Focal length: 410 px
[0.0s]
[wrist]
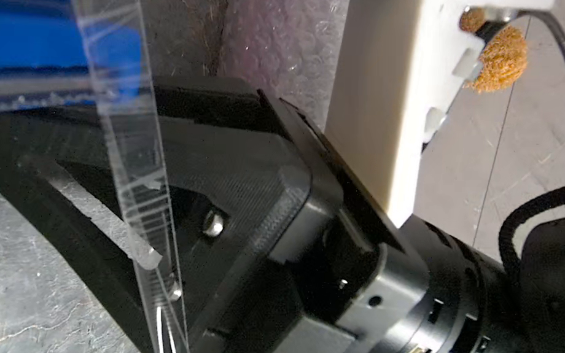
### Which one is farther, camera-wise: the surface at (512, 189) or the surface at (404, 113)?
the surface at (512, 189)

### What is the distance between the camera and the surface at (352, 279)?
roughly 95 millimetres

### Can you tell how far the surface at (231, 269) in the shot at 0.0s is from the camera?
roughly 96 millimetres

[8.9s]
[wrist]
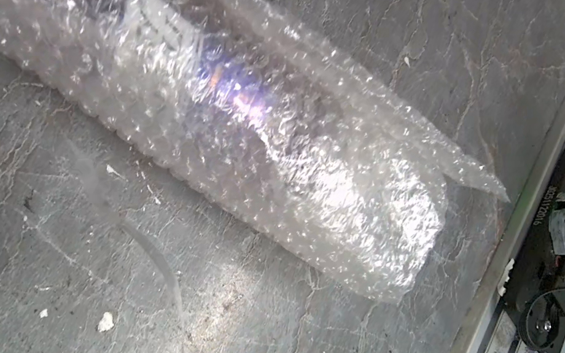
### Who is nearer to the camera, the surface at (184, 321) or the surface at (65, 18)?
the surface at (65, 18)

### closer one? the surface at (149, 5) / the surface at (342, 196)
the surface at (149, 5)

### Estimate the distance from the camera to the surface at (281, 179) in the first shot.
roughly 92 millimetres

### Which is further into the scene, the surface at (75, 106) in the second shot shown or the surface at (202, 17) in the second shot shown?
the surface at (75, 106) in the second shot shown

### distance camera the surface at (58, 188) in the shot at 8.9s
roughly 164 millimetres

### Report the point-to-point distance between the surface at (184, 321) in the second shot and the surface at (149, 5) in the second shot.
roughly 132 millimetres

